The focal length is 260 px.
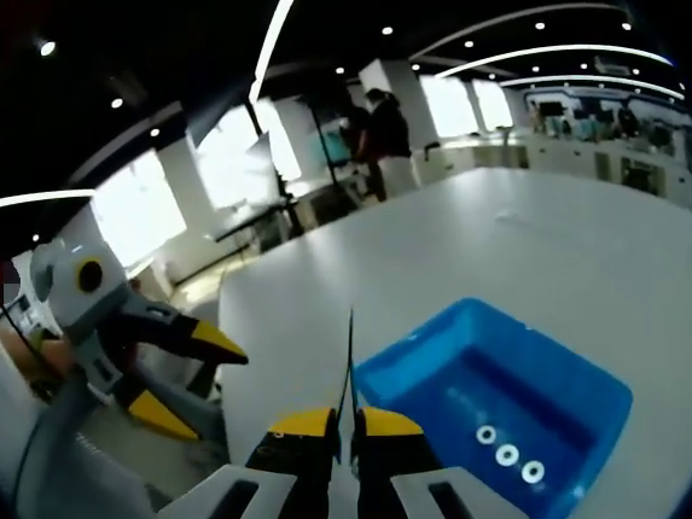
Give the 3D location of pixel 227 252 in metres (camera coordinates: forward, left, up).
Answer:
(3.955, 1.966, 0.138)

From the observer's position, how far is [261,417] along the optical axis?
0.209 metres

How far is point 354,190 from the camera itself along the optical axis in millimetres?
2414

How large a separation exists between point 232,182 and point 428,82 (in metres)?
4.000

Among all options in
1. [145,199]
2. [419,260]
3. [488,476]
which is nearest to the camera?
[488,476]

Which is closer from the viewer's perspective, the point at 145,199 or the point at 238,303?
the point at 238,303

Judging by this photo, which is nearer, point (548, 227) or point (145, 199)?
point (548, 227)

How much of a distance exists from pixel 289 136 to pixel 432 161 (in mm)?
2297

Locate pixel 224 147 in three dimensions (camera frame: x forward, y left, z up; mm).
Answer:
(3487, 1921, 1821)

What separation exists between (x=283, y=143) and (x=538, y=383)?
4.374 meters

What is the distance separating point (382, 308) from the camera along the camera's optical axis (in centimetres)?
32.3

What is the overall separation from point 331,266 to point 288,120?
13.503ft

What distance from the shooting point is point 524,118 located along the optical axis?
3.918 meters

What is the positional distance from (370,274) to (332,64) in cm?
419.6

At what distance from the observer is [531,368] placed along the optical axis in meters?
0.144

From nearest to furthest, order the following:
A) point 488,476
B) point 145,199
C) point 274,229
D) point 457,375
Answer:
point 488,476 < point 457,375 < point 274,229 < point 145,199

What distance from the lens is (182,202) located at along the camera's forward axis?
11.398 ft

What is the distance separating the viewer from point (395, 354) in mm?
180

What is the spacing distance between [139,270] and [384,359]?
404.9 cm

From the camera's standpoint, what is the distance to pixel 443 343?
197 millimetres

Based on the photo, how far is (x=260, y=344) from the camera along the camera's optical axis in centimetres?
32.9

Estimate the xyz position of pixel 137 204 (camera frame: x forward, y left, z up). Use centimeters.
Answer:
(312.7, 342.6, 100.4)

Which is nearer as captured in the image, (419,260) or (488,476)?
(488,476)
